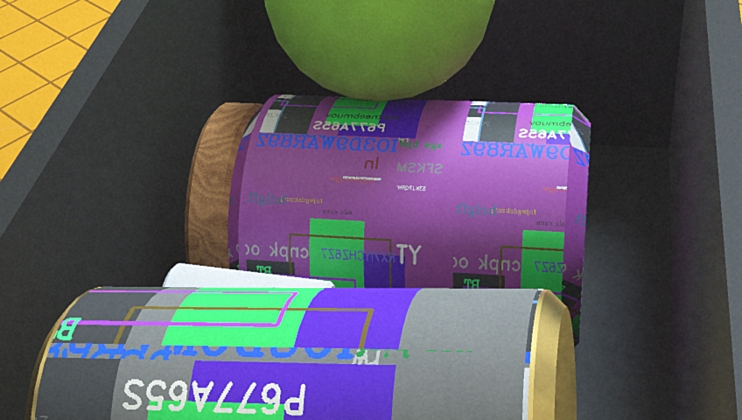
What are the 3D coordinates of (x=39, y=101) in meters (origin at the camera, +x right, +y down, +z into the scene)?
(-0.162, -0.053, 0.563)

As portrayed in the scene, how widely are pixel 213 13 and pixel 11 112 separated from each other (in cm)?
15.8

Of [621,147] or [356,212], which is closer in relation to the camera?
[356,212]

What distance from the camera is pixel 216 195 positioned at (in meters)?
0.373

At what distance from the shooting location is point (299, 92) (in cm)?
50.5

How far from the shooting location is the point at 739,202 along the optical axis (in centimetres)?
28.3

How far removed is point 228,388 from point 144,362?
0.072 feet

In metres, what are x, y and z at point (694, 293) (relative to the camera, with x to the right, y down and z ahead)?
(0.096, 0.025, 0.341)

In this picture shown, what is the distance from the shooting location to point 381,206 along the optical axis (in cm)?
35.9

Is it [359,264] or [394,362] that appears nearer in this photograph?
[394,362]

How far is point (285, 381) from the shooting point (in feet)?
0.822

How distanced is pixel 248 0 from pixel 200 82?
0.187 ft

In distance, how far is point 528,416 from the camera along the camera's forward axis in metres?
0.235

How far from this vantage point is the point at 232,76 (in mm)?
477

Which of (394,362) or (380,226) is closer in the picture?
(394,362)

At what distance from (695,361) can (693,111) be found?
92mm

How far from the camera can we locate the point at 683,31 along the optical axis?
0.440 m
